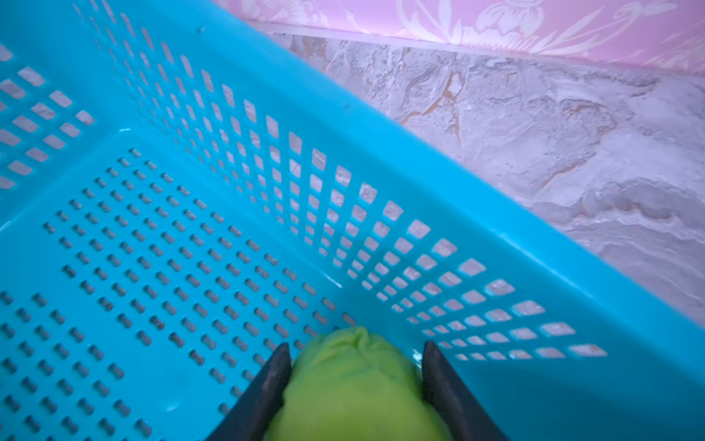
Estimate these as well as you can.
Input: Next: point column 135, row 94 or point column 549, row 135, which is closer to the camera? Reply in plain English.
Output: point column 135, row 94
Input: Out of point column 201, row 113 and point column 266, row 412, which is closer in? Reply in plain English.
Output: Looks like point column 266, row 412.
Input: Can you tell how far point column 629, row 236 is from the camera? Reply in plain English.
Output: The camera is 19.3 centimetres from point column 629, row 236.
